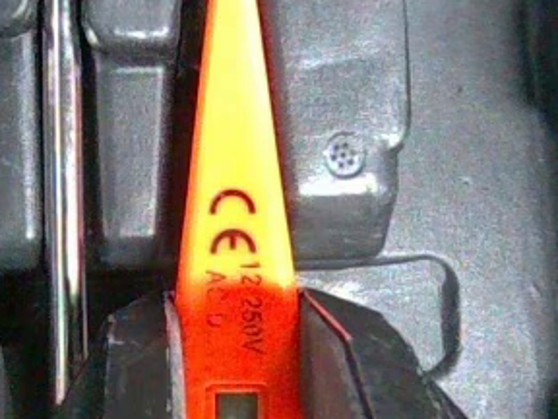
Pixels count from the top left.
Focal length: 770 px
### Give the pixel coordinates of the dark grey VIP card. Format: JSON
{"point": null}

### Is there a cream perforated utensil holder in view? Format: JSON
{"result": false}

